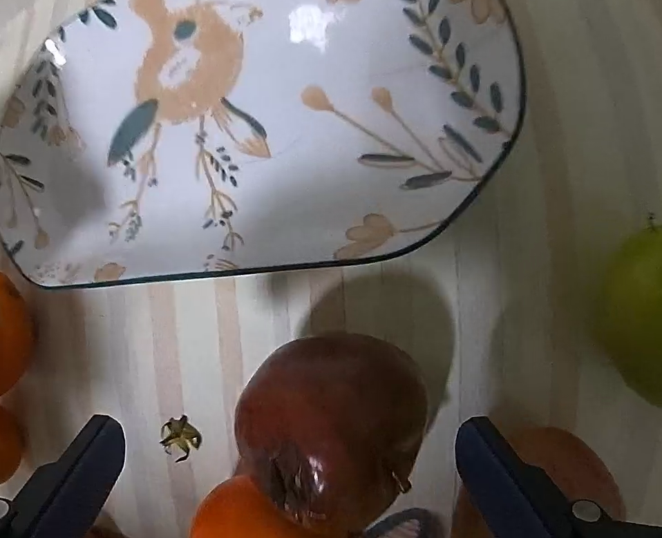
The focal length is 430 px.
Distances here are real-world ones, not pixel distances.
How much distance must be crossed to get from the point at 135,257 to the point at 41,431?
0.159 metres

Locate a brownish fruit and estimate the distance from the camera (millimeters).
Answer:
(578,467), 104 millimeters

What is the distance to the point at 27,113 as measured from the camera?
198mm

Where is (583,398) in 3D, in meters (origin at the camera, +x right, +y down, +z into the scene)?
(0.101, 0.048, 0.142)

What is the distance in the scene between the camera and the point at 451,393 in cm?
15.6

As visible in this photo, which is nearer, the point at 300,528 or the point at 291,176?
the point at 300,528

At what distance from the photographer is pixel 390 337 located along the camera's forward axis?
163 millimetres

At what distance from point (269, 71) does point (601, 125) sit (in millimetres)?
141

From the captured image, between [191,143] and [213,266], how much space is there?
0.213 feet

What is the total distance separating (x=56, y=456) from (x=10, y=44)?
12.68 inches

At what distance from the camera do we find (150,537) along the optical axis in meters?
0.194

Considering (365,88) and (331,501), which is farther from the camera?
(365,88)

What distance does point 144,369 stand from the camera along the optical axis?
194 mm

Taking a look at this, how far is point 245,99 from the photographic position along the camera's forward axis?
173 mm

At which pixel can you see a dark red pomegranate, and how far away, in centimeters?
[333,425], 11.1 centimeters

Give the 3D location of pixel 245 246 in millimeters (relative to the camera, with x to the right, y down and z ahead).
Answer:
(-32, -9, 158)

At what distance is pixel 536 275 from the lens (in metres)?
0.149

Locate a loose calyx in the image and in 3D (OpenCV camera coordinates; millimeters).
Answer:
(181, 436), at (-72, 81, 188)

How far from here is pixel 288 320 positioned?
0.174 metres

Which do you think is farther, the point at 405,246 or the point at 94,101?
the point at 94,101
